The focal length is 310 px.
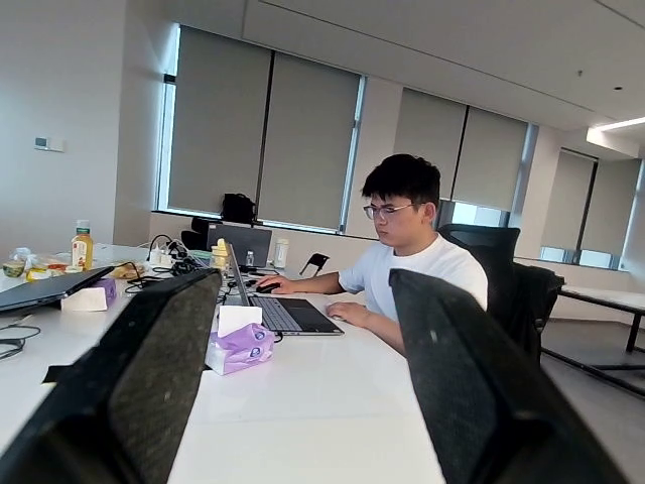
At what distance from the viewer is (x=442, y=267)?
33.87 inches

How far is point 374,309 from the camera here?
1058 millimetres

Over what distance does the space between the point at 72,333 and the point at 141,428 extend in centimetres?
73.7

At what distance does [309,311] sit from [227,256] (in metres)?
0.39

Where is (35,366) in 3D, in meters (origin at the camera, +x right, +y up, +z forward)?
(-0.448, -0.172, 0.489)

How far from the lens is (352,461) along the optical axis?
383 millimetres

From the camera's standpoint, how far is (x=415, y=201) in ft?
2.80

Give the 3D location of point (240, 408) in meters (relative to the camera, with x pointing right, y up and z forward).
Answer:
(-0.110, -0.223, 0.460)

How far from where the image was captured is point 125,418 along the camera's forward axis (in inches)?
2.25

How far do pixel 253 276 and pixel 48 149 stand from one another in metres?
1.58

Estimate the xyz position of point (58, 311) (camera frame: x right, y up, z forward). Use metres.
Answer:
(-0.609, -0.123, 0.730)

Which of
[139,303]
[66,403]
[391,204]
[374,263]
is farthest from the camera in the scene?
[374,263]

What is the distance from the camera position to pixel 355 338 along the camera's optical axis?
2.707 ft

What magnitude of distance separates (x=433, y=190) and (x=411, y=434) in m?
0.65

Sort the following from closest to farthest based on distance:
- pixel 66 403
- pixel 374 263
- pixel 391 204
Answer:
pixel 66 403
pixel 391 204
pixel 374 263

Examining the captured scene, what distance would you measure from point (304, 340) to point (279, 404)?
287 millimetres

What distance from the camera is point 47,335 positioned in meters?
0.60

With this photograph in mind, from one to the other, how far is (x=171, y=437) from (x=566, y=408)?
0.266 feet

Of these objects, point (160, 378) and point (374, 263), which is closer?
point (160, 378)

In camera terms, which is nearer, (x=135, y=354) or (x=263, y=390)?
(x=135, y=354)

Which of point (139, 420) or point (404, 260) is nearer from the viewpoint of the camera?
point (139, 420)

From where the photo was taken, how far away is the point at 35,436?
0.148ft

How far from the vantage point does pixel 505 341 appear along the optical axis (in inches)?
2.48
